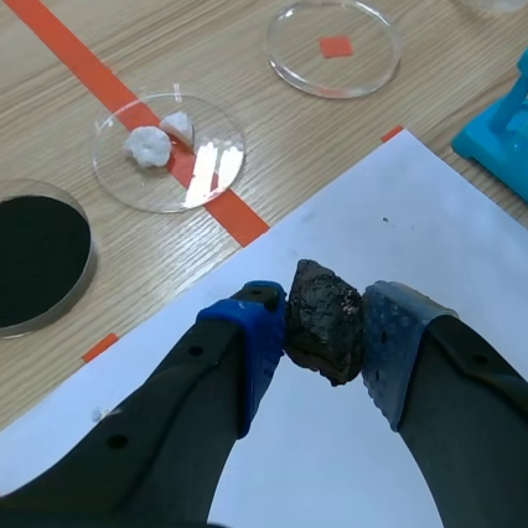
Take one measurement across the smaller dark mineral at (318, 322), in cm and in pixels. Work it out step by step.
Actual span ≈ 2.3 cm
Opposite edges: (286, 322), (362, 322)
Span in pixels = 362 − 286 = 76 px
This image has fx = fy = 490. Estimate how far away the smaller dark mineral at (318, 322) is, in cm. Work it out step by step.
Depth = focal length × actual span ÷ span in pixels = 490 × 2.3 ÷ 76 = 14.8 cm
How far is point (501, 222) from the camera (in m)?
0.28
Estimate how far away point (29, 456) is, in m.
0.22
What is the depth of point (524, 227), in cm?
28.4
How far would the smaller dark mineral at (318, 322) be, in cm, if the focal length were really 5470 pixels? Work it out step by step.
Depth = focal length × actual span ÷ span in pixels = 5470 × 2.3 ÷ 76 = 165.5 cm
